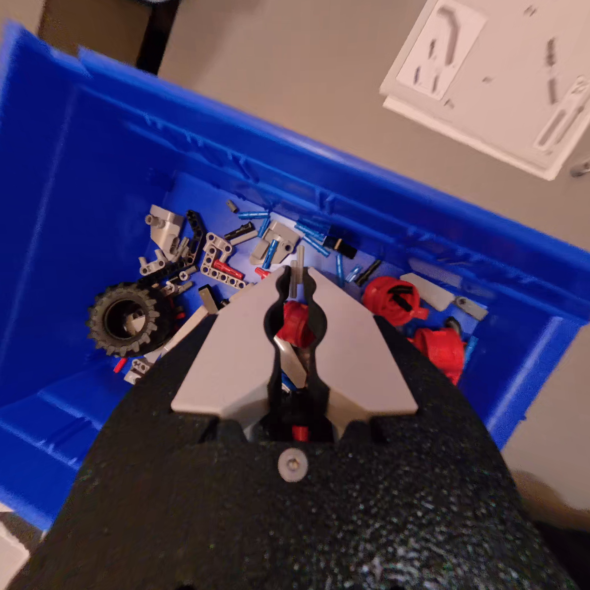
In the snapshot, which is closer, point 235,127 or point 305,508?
point 305,508

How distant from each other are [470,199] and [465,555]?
20.0cm

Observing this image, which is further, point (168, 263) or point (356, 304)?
point (168, 263)

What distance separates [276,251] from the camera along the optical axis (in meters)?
0.193

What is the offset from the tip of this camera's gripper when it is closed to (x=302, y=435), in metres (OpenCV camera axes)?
(0.005, 0.107, 0.011)

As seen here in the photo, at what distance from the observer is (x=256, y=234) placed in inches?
7.55

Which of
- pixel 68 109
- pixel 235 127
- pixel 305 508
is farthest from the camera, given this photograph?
pixel 68 109

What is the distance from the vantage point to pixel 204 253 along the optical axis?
0.665 ft

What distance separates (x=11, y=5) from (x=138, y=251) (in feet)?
0.767

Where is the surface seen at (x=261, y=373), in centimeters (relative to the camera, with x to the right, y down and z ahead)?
(-1.0, 2.3, 7.3)

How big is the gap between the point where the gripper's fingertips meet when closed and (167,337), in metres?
0.117

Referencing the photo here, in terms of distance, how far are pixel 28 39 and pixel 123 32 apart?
5.55 inches

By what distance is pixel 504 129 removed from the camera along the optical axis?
16.8 centimetres

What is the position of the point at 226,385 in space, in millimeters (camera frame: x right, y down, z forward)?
(-19, 26, 70)

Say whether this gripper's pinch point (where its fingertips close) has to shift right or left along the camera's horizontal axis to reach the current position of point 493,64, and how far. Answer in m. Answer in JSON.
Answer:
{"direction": "right", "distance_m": 0.131}

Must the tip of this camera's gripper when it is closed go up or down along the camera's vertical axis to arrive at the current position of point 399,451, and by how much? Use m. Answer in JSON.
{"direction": "down", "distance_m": 0.048}

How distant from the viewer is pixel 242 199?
19.3cm

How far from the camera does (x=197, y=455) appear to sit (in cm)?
5.1

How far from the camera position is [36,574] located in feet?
0.132

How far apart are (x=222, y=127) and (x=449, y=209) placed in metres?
0.092

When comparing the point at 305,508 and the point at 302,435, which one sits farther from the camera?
the point at 302,435

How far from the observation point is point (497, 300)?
0.156 metres

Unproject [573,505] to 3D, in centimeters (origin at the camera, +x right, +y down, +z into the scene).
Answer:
(20.7, 15.6, 18.4)

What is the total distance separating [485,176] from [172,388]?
0.225 m

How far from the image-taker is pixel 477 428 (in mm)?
60

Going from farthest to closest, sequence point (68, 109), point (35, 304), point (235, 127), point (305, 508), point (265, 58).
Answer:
point (265, 58), point (35, 304), point (68, 109), point (235, 127), point (305, 508)

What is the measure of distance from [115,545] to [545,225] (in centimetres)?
25.6
